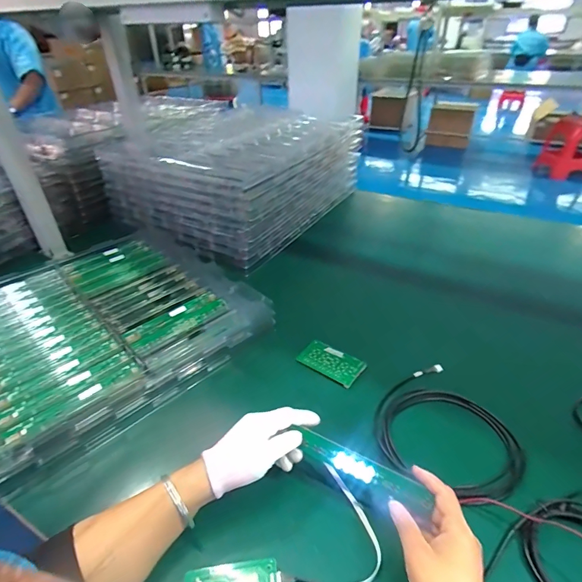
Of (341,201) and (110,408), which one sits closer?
(110,408)

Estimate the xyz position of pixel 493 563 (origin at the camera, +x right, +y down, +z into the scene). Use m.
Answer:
(0.218, 0.293, 0.404)

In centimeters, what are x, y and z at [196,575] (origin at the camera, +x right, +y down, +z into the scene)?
(-9.8, 29.4, 38.7)

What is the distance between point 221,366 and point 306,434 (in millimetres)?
228

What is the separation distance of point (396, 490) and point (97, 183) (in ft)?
3.221

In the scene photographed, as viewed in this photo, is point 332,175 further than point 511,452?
Yes

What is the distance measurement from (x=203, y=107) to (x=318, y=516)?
53.38 inches

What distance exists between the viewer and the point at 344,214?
1181mm

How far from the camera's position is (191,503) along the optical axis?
40.1 cm

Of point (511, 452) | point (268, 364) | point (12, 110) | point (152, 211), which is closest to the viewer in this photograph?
point (511, 452)

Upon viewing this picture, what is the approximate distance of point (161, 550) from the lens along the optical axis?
1.288 ft

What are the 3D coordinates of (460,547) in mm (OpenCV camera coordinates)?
(157, 239, 348)

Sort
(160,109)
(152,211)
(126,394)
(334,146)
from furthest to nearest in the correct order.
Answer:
(160,109) > (334,146) > (152,211) > (126,394)

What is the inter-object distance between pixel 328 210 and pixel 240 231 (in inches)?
15.39

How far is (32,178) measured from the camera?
3.058 ft

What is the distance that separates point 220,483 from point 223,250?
565 mm

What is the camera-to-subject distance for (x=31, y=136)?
1.033 metres

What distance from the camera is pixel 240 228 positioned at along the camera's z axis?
830 millimetres

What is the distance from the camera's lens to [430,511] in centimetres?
39.7

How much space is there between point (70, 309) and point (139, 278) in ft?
0.442

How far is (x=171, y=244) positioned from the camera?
2.983 feet

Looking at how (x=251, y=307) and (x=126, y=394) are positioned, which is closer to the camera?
(x=126, y=394)

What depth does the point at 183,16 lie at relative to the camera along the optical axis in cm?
47.9
